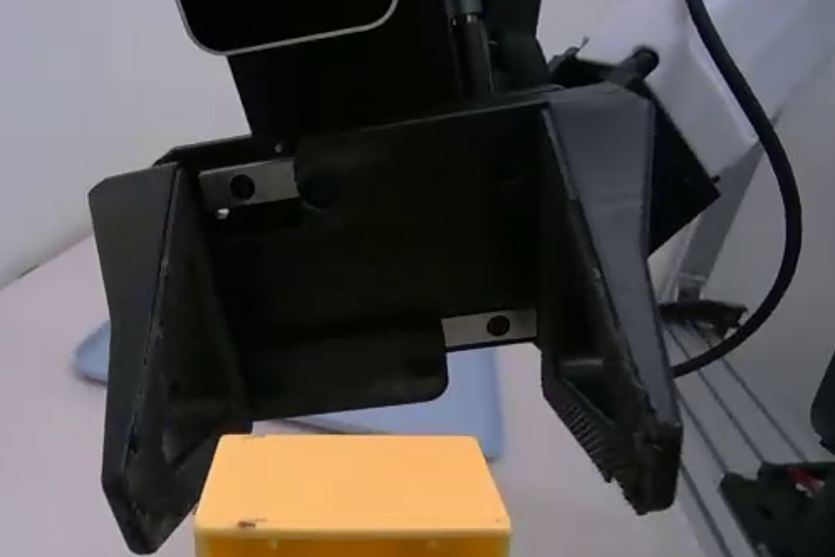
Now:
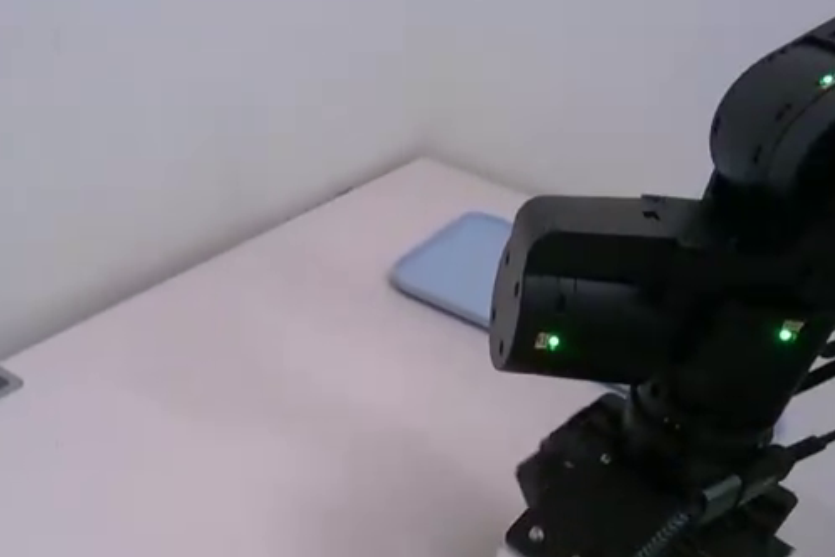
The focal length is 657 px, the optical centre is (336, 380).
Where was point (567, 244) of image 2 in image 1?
moved
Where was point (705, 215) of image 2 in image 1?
moved
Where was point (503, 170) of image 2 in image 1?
hidden
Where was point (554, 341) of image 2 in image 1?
moved
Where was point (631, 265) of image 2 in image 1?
moved
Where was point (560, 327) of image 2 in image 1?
moved
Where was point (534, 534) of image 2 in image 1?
moved
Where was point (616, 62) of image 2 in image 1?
hidden
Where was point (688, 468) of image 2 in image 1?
moved
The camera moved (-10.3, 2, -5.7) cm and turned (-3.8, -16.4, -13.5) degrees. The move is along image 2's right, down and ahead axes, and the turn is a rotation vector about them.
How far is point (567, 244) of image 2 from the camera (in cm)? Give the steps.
In image 1: it moved, so can't triangulate
Depth by eye ≈ 23.2 cm
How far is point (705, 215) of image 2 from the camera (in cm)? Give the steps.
In image 1: it moved, so can't triangulate
Depth by eye ≈ 24.0 cm
